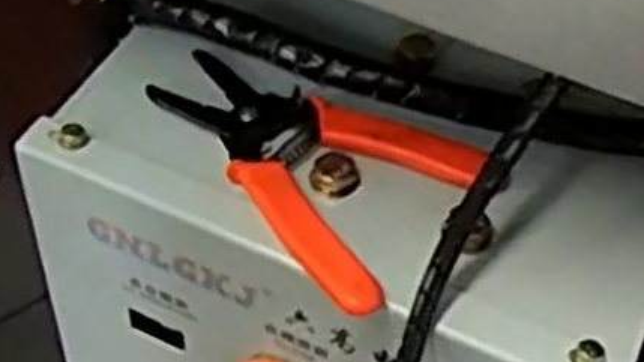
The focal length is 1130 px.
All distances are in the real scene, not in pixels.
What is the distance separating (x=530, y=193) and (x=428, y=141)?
0.048m

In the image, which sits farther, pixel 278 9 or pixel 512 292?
pixel 278 9

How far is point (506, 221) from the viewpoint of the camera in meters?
0.470

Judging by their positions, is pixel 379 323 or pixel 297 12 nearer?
pixel 379 323

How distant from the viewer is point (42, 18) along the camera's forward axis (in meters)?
0.572

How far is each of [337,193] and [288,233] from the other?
0.032 metres

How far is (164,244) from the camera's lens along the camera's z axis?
1.568 ft

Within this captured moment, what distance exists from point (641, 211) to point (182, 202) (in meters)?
0.192

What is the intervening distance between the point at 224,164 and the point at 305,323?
0.074 meters

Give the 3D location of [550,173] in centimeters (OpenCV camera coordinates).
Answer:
(9.9, -0.3, 49.4)

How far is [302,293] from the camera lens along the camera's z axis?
1.512 ft

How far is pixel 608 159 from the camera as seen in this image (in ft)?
1.624

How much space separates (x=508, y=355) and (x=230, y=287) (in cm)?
12.0

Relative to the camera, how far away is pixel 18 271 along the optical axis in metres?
0.805

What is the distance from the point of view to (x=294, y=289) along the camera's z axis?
1.515ft

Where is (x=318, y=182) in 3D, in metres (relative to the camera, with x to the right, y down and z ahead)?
(-0.001, 0.001, 0.471)

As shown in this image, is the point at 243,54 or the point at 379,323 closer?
the point at 379,323

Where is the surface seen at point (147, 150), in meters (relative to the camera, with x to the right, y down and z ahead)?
(-0.074, -0.013, 0.479)

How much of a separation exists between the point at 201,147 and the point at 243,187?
0.090 ft

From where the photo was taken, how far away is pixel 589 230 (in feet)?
1.547

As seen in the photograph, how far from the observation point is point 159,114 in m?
0.487
